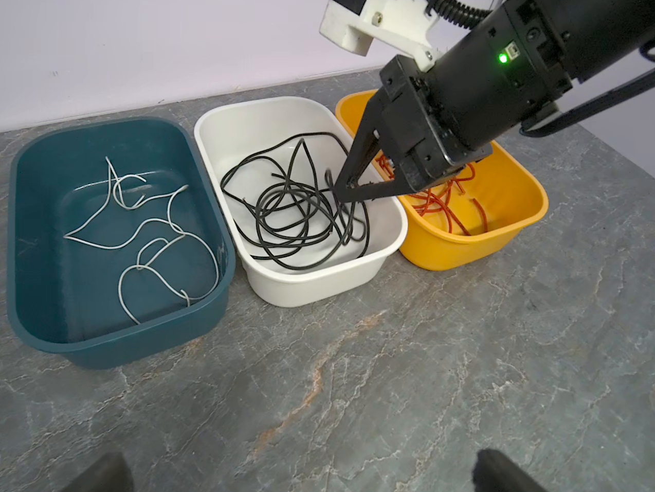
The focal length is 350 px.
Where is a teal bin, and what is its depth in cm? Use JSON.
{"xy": [67, 316], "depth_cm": 30.6}
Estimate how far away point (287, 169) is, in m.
0.444
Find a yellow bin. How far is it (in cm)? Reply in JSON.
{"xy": [505, 187], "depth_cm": 40.4}
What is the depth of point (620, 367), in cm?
33.5
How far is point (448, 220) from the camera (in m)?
0.417
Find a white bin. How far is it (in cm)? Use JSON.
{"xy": [238, 129], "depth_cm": 42.4}
